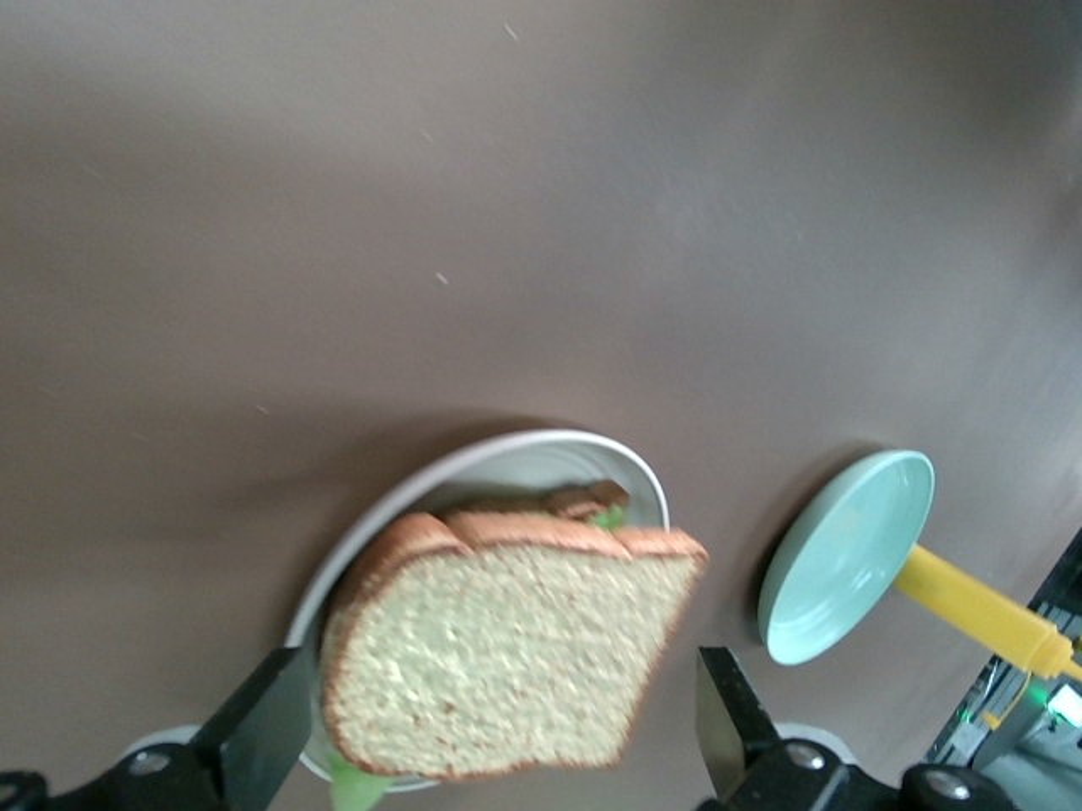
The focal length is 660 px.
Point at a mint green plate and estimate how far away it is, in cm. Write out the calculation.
Location: (842, 549)
Endpoints: (771, 655), (912, 452)
Size in pixels = √((912 - 771)² + (655 - 452)²) = 247 px
True size ≈ 19.0 cm
Depth = focal length × true size / size in pixels = 660 × 19.0 / 247 = 50.8 cm
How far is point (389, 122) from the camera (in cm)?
20.4
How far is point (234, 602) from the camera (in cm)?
24.9
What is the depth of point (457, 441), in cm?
27.5
